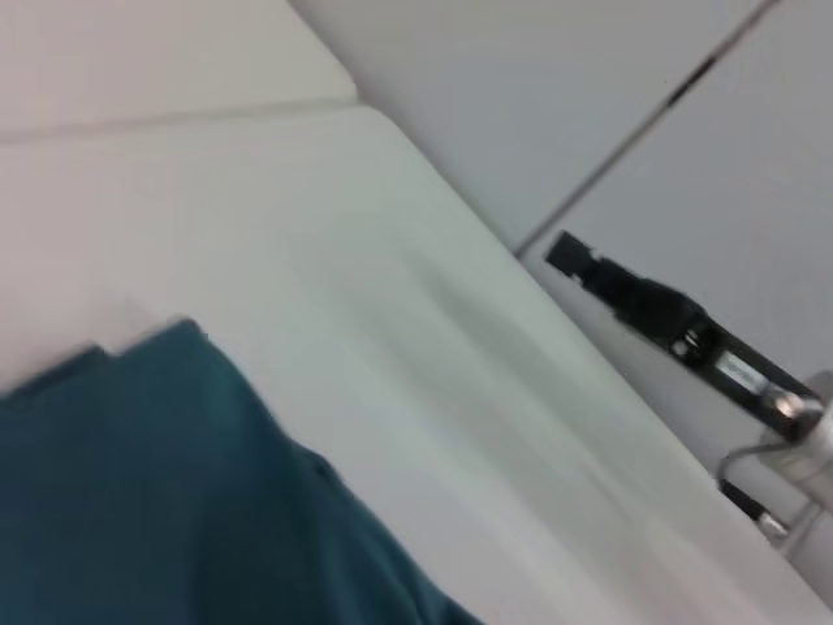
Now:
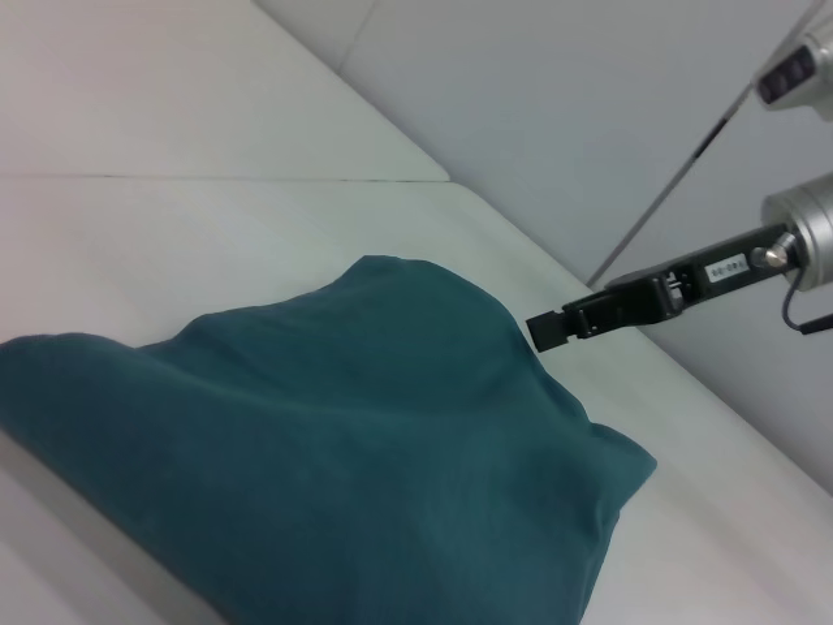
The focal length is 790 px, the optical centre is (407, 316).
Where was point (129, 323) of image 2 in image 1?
out of view
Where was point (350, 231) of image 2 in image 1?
[152, 219]
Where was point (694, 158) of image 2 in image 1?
[665, 106]
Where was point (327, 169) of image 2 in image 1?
[146, 105]
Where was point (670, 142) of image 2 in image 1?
[633, 84]
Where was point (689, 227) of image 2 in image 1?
[642, 199]
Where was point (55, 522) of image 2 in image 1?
out of view
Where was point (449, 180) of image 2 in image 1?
[357, 98]
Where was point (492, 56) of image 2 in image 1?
out of view
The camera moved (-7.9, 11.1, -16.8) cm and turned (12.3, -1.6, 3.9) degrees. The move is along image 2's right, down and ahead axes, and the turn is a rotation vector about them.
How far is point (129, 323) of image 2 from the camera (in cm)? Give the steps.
In image 1: out of view, so can't triangulate
Estimated depth ~ 36.0 cm
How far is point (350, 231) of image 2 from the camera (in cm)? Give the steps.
In image 1: (152, 219)
Lens distortion: small
Without the rotation = (152, 219) rotated by (-12.3, 1.6, -3.9) degrees = (176, 406)
Parallax in y = 406 - 231 = 175 px
Pixels from centre = 406 - 316 = 90 px
Depth = (focal length * move down - pixels from centre * move ahead) / parallax = (790 * 11.1 - 90 * (-16.8)) / 175 = (8769 - (-1512)) / 175 = 10281 / 175 = 58.7 cm
